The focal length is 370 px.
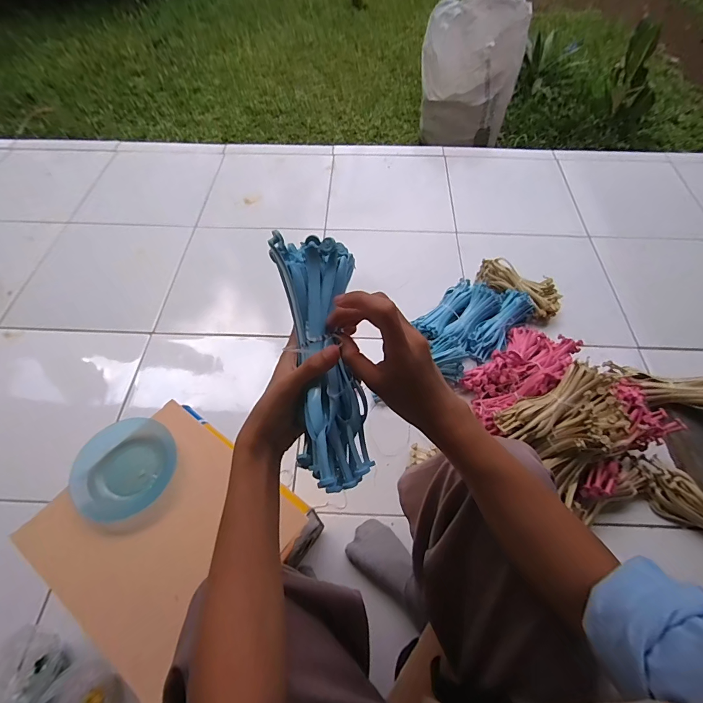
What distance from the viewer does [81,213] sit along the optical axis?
113.8cm

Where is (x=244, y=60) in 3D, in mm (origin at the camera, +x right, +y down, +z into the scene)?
(-609, -1649, 2103)

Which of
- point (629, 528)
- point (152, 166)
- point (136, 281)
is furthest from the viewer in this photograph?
point (152, 166)

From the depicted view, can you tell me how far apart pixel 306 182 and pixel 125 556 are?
1.102 metres

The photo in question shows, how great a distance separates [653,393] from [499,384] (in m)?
0.307

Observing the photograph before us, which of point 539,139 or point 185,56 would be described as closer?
point 539,139

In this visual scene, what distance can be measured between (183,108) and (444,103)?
1292mm

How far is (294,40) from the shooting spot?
2.194m

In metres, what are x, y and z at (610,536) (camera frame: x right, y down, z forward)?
(0.472, 0.338, 0.665)

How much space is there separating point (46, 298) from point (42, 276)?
0.055 metres

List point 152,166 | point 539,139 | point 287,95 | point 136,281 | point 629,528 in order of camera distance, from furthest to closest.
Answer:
point 287,95
point 539,139
point 152,166
point 136,281
point 629,528

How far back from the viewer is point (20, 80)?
1.839 metres

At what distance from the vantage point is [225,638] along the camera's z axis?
236 mm

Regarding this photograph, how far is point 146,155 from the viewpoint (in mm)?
1272

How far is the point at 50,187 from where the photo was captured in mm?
1182

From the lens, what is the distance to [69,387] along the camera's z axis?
955 millimetres

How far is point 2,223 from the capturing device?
108.1 centimetres

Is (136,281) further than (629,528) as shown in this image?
Yes

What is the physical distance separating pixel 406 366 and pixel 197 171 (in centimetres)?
131.5

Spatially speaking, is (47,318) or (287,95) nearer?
(47,318)

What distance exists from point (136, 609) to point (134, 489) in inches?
5.31

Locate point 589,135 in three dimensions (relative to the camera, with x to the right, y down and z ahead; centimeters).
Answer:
(106.5, -96.7, 164.4)

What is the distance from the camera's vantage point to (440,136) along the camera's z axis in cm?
148.0
